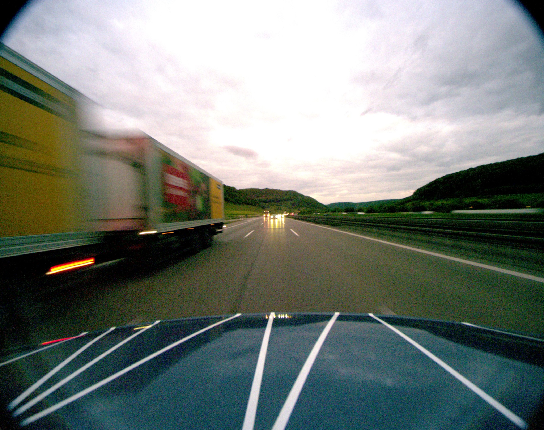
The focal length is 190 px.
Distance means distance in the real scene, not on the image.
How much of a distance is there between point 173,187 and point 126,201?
142 cm

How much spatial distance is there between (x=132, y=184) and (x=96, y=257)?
227 centimetres

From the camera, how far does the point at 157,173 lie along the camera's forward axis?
5.32 meters

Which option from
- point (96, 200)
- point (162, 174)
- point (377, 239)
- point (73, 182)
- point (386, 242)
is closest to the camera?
point (73, 182)

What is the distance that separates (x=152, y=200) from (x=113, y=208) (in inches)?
38.2

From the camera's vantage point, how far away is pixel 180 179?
6.58m

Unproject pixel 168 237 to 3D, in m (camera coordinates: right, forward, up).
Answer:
(-3.80, 6.96, -0.75)

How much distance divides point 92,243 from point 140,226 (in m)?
1.73

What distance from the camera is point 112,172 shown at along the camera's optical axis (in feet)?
16.4

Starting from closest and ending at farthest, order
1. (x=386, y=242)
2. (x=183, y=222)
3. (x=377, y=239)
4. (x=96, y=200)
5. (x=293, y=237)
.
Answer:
(x=96, y=200), (x=183, y=222), (x=386, y=242), (x=377, y=239), (x=293, y=237)

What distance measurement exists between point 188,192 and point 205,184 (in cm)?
187

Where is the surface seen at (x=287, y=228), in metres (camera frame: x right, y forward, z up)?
(1.52, 20.95, -1.24)

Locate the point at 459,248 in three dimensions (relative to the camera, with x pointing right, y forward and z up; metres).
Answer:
(7.61, 7.78, -1.28)

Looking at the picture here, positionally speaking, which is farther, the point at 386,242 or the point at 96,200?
the point at 386,242

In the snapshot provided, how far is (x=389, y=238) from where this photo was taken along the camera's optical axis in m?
11.1

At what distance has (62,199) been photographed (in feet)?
9.58

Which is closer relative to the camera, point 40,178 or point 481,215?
point 40,178

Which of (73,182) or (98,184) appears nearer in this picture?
(73,182)

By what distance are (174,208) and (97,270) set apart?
243cm

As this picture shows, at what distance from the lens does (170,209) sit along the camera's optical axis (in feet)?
19.6

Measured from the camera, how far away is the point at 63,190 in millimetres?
2938

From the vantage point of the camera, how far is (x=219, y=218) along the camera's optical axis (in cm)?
1126

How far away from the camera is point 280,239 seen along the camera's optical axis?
12719mm
